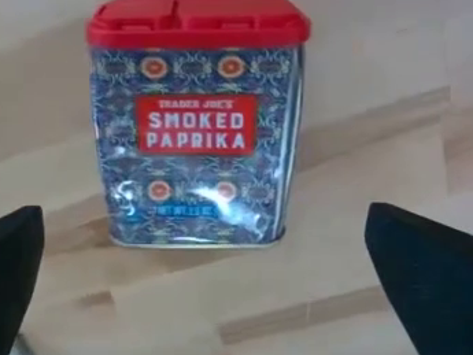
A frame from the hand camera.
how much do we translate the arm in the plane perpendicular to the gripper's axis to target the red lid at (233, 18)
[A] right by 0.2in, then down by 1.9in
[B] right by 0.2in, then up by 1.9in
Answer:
B
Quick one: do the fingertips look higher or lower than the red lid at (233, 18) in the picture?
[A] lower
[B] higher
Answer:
A
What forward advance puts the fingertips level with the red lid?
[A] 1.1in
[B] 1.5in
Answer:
B
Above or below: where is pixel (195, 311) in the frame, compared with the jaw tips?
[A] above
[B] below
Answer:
B
